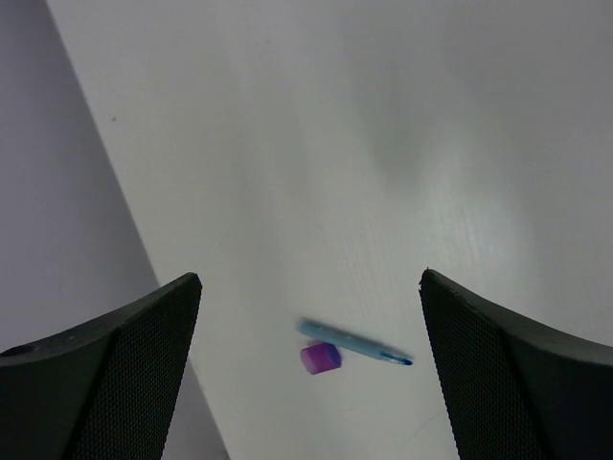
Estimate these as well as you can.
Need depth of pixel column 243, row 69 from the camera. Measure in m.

0.296 metres from the camera.

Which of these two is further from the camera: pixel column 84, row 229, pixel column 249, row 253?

The more distant is pixel column 84, row 229.

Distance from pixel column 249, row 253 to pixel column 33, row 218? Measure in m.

Somewhere around 0.235 metres.

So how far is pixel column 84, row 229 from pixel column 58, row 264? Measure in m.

My estimate is 0.048 metres.

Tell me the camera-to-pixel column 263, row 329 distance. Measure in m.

It's 0.374 metres away.

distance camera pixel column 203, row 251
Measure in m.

Estimated at 0.379 metres.

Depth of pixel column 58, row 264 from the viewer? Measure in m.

Maybe 0.397 metres.

